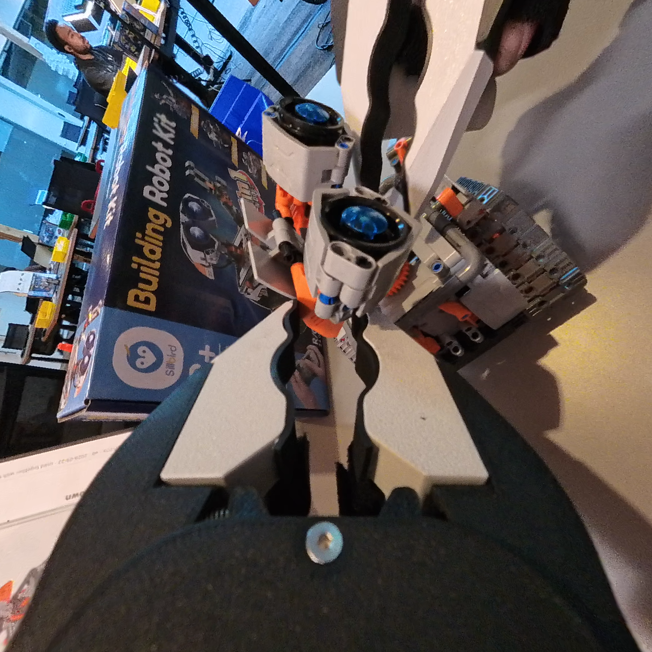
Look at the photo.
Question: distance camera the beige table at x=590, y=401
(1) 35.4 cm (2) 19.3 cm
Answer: (2)

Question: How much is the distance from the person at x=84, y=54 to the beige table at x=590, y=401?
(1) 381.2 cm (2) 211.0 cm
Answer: (1)

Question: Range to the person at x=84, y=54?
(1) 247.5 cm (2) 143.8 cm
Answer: (1)

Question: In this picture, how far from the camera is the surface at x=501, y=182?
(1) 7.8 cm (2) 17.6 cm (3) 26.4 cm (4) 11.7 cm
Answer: (3)

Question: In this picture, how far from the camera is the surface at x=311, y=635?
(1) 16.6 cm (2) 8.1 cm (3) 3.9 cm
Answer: (3)

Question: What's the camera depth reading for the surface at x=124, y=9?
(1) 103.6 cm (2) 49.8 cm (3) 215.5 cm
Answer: (3)

